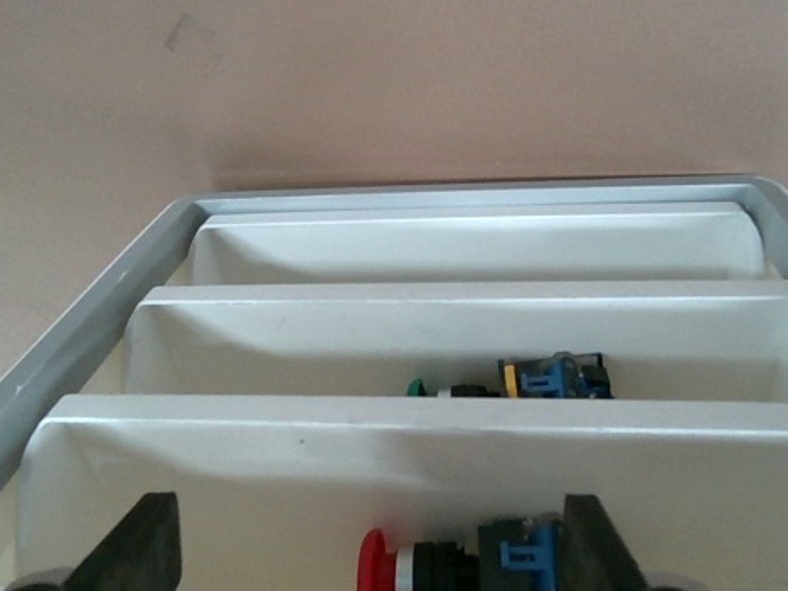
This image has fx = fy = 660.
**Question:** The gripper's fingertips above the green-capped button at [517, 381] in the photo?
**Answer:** no

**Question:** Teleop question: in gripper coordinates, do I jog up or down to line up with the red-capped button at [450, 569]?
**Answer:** down

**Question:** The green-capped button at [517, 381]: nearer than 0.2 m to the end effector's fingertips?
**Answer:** yes

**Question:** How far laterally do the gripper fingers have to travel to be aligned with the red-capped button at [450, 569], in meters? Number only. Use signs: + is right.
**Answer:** 0.022

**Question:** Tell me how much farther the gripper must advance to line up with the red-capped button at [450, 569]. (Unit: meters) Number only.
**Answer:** 0.037

